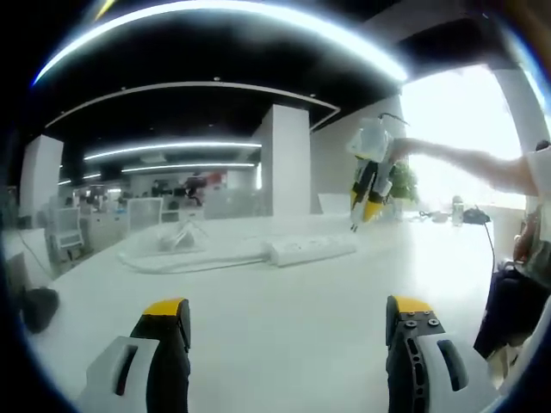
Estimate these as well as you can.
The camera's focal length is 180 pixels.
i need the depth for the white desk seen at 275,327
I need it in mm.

151 millimetres from the camera.

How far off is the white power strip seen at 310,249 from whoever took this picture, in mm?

332 millimetres.

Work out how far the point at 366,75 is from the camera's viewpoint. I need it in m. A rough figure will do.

I'd say 1.82 metres.

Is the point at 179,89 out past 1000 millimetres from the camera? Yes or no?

Yes

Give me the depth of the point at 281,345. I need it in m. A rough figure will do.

About 0.13 metres from the camera.

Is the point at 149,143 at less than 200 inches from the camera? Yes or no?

Yes

